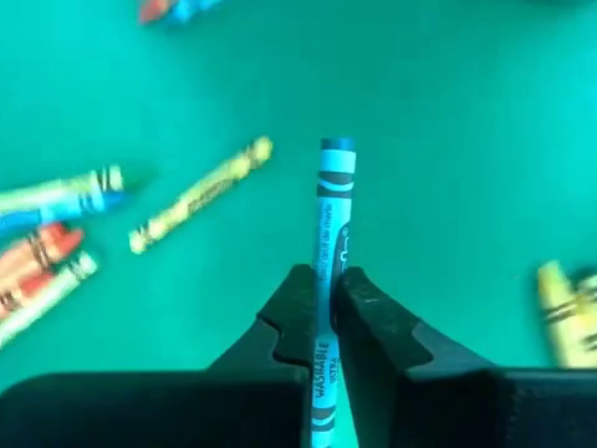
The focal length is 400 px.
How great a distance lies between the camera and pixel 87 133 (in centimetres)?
19.6

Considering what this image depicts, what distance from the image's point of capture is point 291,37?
0.19m

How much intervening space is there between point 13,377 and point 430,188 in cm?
22.0

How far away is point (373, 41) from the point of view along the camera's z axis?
0.623 ft

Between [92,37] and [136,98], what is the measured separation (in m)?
0.04

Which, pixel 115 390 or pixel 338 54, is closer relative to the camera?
pixel 115 390

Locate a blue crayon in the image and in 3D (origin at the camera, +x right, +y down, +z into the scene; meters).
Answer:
(332, 237), at (0.008, 0.003, 0.098)

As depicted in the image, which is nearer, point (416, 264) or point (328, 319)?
point (328, 319)

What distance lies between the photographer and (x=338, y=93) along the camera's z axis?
190 millimetres

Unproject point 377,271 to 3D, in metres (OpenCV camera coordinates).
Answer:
(0.036, 0.022, 0.187)

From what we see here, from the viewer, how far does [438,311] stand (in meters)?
0.18

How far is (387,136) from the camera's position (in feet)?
0.62

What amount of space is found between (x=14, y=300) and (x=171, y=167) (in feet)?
0.32

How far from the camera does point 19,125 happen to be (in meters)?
0.20

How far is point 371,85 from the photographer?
7.46 inches

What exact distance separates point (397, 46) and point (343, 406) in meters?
0.17

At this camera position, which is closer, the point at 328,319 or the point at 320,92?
the point at 328,319

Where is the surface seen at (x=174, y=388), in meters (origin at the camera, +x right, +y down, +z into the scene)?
(-0.011, 0.014, 0.034)
